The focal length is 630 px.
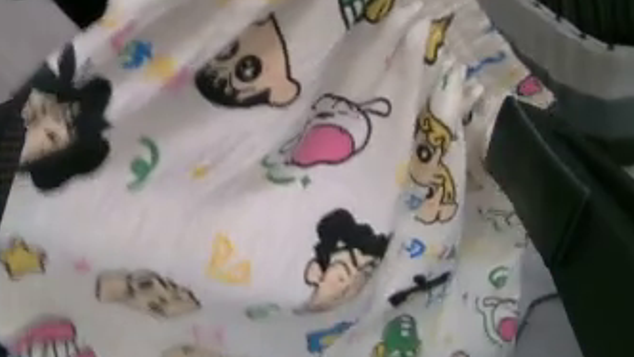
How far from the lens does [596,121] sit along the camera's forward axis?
1027mm

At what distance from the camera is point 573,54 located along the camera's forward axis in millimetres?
892

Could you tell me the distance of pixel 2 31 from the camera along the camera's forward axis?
3.396 ft

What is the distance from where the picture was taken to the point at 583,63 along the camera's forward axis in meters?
0.896
